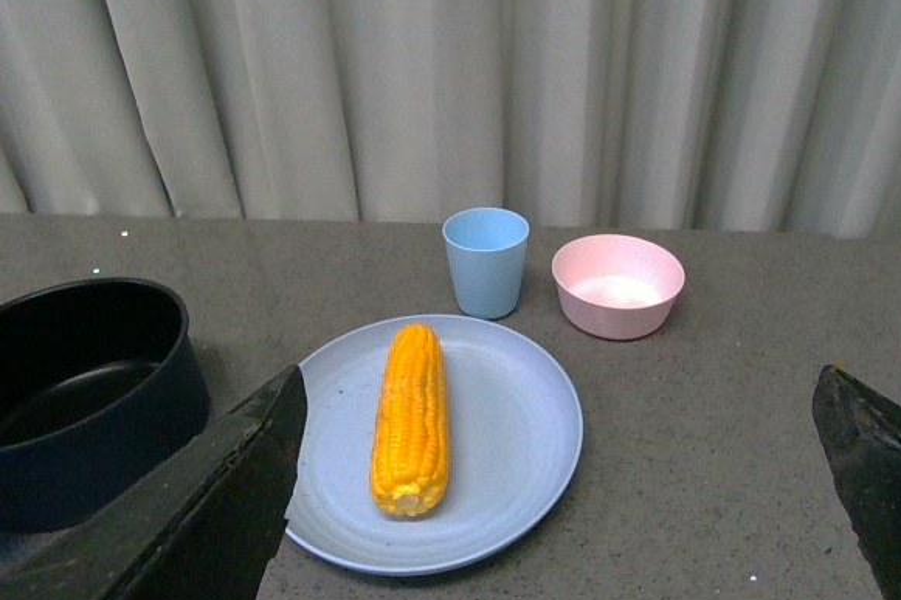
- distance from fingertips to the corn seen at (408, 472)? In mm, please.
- 299 mm
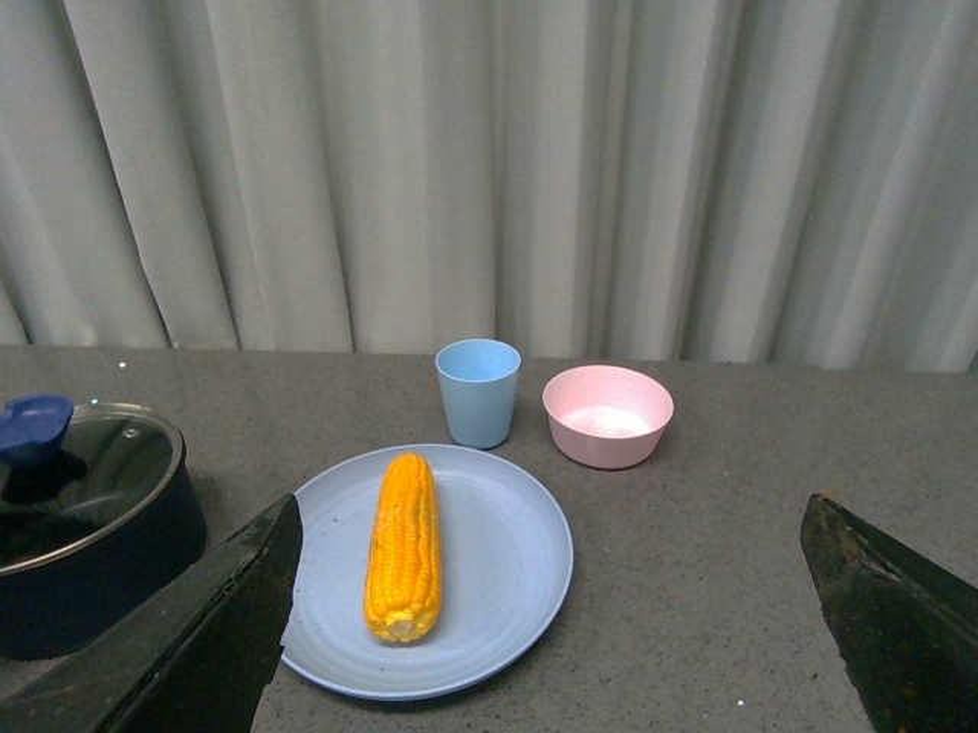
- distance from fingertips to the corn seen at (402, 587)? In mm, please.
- 302 mm
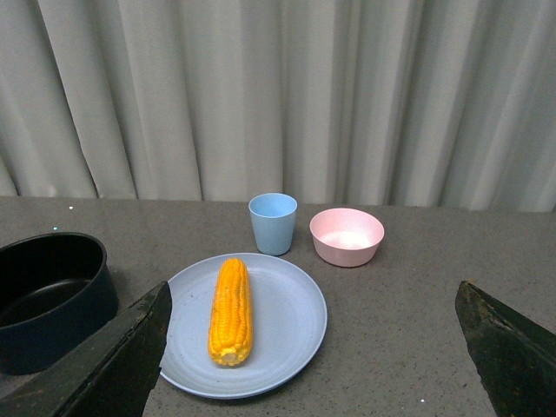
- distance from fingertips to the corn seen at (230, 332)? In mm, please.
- 301 mm
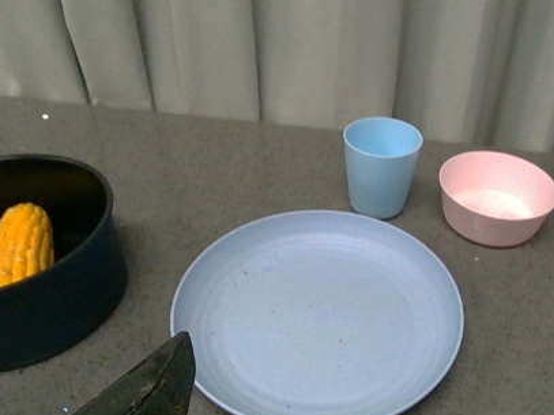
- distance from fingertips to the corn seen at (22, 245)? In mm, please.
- 426 mm
